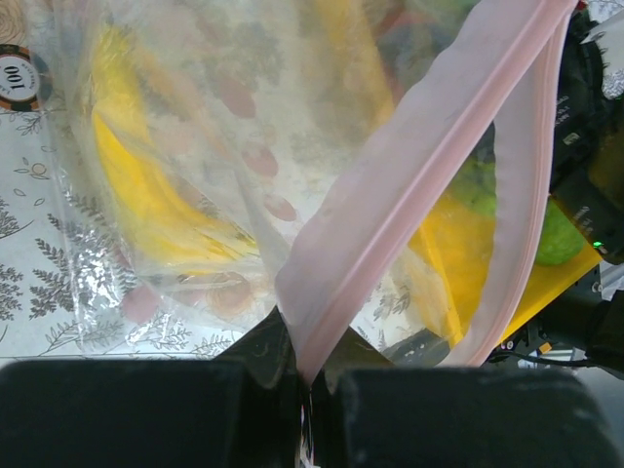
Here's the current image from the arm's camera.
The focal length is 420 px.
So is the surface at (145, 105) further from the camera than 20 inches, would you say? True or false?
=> false
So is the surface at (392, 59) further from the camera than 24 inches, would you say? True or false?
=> false
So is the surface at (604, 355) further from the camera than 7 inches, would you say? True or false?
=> true
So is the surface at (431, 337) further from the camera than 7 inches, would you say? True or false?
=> true
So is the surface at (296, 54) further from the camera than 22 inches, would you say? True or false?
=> false
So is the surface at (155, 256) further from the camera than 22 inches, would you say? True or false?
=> false
